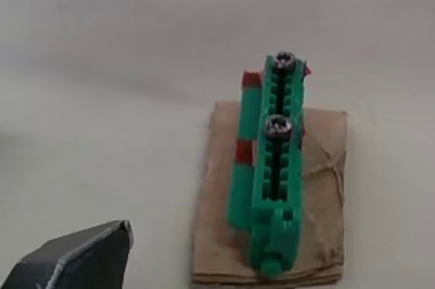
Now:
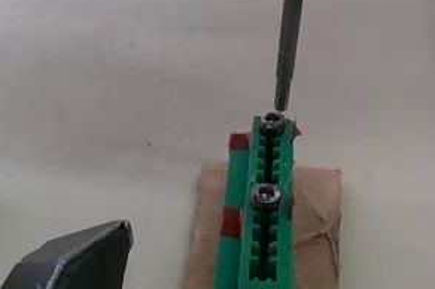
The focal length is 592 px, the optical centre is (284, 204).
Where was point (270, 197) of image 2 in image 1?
[282, 127]
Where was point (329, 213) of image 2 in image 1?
[335, 150]
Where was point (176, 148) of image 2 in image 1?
[189, 87]
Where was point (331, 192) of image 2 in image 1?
[337, 131]
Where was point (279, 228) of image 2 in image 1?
[290, 156]
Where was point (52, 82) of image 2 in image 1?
[68, 23]
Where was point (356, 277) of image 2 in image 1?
[359, 209]
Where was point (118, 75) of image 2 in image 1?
[132, 18]
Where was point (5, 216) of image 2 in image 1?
[27, 145]
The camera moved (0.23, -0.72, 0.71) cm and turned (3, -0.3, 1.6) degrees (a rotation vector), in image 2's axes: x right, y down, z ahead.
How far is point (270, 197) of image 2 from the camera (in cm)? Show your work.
Same point in image 1: (282, 127)
Lens distortion: small
With the camera's turn undone = (282, 127) rotated by (-3, 0.3, -1.6) degrees = (283, 158)
Disparity in y = 158 - 197 = -39 px
Pixels from centre = 158 - 204 = -46 px
Depth = (focal length * move down - pixels from centre * move ahead) / disparity = (592 * (-0.72) - (-46) * 0.71) / (-39) = (-426.24 - (-32.66)) / (-39) = -393.58 / (-39) = 10.1 cm
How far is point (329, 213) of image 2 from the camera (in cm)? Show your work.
Same point in image 1: (335, 150)
Lens distortion: small
With the camera's turn undone = (335, 150) rotated by (-3, 0.3, -1.6) degrees = (337, 180)
Disparity in y = 180 - 213 = -33 px
Pixels from centre = 180 - 204 = -24 px
Depth = (focal length * move down - pixels from centre * move ahead) / disparity = (592 * (-0.72) - (-24) * 0.71) / (-33) = (-426.24 - (-17.04)) / (-33) = -409.2 / (-33) = 12.4 cm
